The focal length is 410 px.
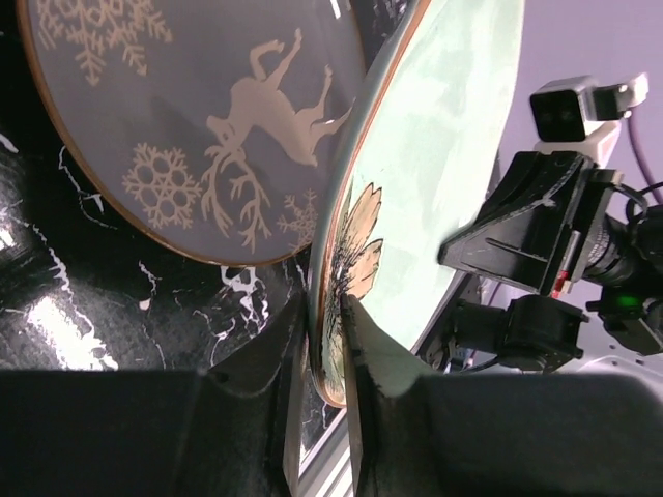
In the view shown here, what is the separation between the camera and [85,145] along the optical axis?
0.510 feet

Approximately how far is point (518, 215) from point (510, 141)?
47.5 cm

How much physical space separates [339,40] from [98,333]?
0.784 feet

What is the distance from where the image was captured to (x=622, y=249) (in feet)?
1.013

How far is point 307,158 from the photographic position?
0.272m

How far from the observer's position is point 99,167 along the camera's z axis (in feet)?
0.528

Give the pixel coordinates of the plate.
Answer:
[445,155]

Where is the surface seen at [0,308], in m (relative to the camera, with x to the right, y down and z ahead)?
(-0.137, 0.023, 0.165)

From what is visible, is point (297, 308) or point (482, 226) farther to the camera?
point (482, 226)

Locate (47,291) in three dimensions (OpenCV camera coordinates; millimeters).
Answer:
(-127, 17, 177)

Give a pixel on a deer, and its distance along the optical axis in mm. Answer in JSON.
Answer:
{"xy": [208, 125], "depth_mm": 213}

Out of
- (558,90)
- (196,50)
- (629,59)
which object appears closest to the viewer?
(196,50)

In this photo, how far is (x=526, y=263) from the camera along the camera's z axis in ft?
0.914

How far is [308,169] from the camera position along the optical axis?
0.273 metres

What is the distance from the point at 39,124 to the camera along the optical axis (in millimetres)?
171

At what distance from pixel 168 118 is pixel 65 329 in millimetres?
110

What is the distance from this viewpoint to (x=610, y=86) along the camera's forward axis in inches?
10.87

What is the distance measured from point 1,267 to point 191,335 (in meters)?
0.101

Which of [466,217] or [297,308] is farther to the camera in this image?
[466,217]
